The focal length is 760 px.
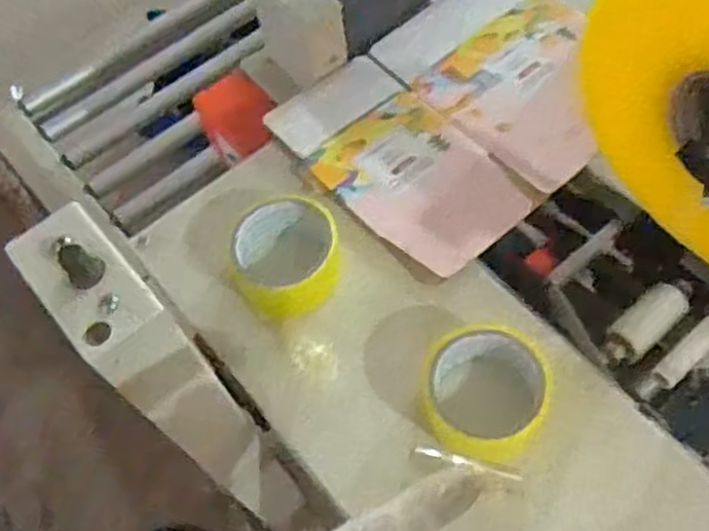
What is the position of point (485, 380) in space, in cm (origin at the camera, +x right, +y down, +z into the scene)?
(10.2, 8.9, 58.7)

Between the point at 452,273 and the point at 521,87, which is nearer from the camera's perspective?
the point at 452,273

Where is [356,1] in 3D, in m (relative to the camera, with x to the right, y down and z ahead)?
(0.002, -0.259, 0.744)

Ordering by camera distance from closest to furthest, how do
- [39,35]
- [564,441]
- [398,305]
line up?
1. [564,441]
2. [398,305]
3. [39,35]

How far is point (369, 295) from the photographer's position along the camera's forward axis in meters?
0.64

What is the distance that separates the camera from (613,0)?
41.6 cm

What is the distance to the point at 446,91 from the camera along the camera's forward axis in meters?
0.73

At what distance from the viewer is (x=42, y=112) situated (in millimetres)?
1211

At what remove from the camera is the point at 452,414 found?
0.58 m

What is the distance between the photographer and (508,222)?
656 millimetres

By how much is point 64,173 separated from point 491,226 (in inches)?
27.88

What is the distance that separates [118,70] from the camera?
1.20m

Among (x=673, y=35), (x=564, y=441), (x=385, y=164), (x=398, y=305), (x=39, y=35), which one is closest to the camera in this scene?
(x=673, y=35)

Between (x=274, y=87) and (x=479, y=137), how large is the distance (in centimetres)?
24.8

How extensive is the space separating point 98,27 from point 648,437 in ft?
6.04

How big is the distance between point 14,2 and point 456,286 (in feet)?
6.17

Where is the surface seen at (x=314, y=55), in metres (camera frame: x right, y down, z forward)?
(-0.038, -0.204, 0.742)

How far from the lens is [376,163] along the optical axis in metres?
0.69

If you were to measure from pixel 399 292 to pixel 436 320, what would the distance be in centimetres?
4.0

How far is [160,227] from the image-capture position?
70.1cm

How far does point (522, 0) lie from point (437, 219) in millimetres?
282

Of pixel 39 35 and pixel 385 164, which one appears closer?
pixel 385 164

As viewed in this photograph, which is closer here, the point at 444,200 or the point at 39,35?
the point at 444,200
